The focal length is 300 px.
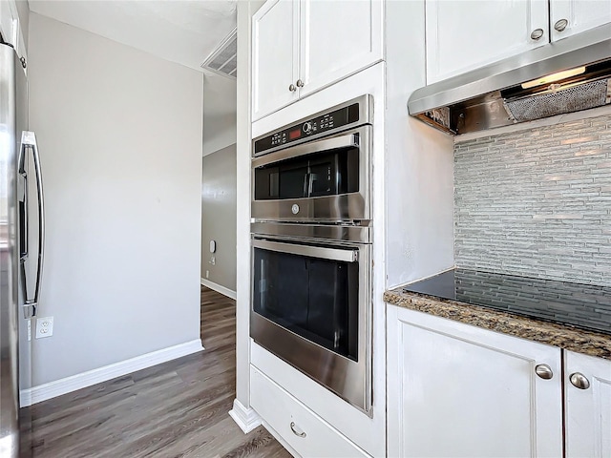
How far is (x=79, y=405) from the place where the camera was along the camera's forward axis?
6.40 ft

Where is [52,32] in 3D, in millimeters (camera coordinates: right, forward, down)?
(-1739, 2051, -1351)

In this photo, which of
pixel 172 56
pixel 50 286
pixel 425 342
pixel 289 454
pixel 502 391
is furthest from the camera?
pixel 172 56

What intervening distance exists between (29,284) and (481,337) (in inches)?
70.8

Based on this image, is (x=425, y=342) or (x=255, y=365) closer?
(x=425, y=342)

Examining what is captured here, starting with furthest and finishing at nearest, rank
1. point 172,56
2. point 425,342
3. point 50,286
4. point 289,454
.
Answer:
point 172,56, point 50,286, point 289,454, point 425,342

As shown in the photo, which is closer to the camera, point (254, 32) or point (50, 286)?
point (254, 32)

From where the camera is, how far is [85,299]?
2.20m

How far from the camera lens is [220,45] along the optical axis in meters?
2.35

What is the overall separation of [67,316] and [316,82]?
7.57 feet

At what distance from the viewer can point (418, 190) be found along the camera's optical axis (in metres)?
1.22

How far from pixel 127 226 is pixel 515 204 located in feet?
8.51

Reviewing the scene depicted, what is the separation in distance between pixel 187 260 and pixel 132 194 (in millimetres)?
730

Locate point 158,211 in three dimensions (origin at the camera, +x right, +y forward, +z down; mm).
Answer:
(-1266, 2557, -152)

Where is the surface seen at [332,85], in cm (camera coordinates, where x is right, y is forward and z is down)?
(11, 121, -58)

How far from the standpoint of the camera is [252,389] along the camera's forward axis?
1675 mm

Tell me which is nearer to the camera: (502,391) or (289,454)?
(502,391)

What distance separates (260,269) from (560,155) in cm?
142

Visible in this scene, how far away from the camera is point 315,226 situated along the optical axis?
4.07 feet

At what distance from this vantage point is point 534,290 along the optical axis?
1.07m

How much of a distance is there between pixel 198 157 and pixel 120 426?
83.0 inches

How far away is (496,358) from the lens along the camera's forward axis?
2.66ft

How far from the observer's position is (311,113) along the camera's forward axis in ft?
4.25
